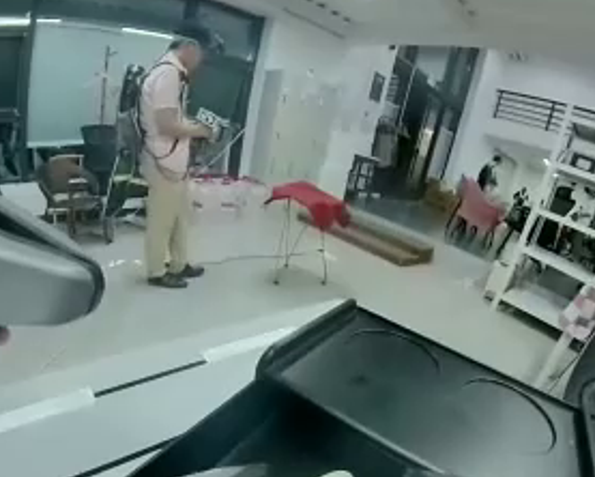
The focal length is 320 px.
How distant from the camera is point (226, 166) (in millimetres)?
4654

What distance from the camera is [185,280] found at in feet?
7.92

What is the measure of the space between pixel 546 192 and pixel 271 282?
247.5 centimetres

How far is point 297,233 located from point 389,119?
2446 mm

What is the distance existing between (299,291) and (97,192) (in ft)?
7.29

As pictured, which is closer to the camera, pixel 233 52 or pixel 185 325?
pixel 185 325

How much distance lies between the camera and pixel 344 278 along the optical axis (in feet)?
9.30

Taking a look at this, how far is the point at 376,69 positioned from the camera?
464.9 cm

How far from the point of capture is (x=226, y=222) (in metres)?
3.93

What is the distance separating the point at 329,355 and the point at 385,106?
5.27 metres

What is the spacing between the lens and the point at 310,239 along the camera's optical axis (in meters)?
3.78

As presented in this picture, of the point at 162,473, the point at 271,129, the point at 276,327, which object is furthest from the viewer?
the point at 271,129

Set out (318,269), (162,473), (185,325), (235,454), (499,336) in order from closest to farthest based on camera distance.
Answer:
(162,473) → (235,454) → (185,325) → (499,336) → (318,269)

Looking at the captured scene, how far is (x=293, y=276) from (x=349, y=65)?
3474 millimetres

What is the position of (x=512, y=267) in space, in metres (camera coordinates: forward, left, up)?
(2.542, -1.921, -0.186)

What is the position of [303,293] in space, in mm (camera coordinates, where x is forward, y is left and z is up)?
(2431, -45, -410)

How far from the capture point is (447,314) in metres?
2.42

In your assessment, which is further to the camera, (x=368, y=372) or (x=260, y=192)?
(x=260, y=192)

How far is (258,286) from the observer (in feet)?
8.02

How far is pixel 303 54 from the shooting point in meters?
4.41

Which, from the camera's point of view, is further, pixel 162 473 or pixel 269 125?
pixel 269 125

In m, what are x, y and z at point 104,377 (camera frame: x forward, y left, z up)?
(0.268, 0.187, -0.121)

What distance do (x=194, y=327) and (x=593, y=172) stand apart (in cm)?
331.5
